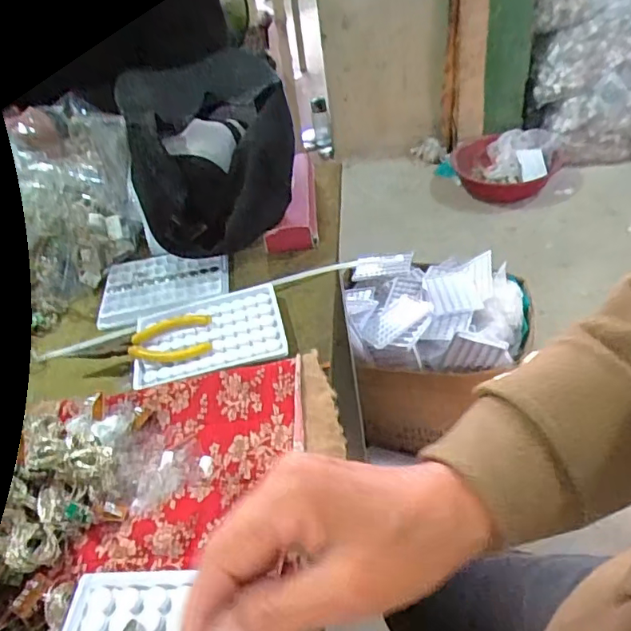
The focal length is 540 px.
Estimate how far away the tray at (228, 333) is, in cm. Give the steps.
Opposite edges: (133, 360), (283, 325)
Actual size ≈ 13.7 cm
Size in the image = √((283 − 133)² + (360 − 325)²) = 154 px
Distance from the camera = focal length × actual size ÷ size in the image = 540 × 13.7 ÷ 154 = 48.0 cm
